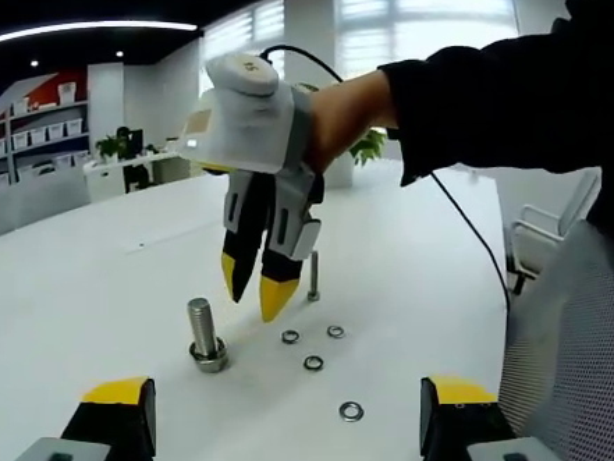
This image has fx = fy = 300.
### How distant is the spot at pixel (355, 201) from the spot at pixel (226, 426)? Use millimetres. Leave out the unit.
714

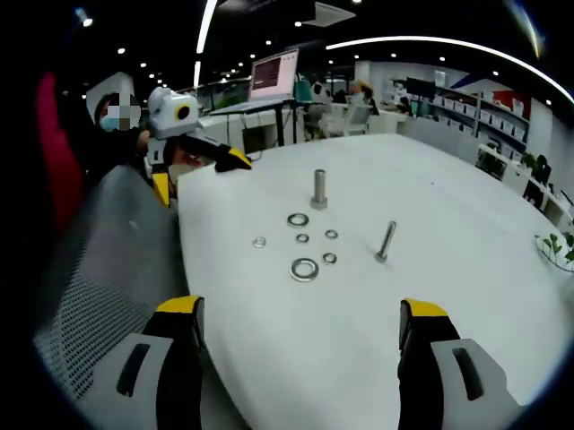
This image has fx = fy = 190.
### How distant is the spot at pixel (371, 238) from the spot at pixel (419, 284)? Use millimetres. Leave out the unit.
100

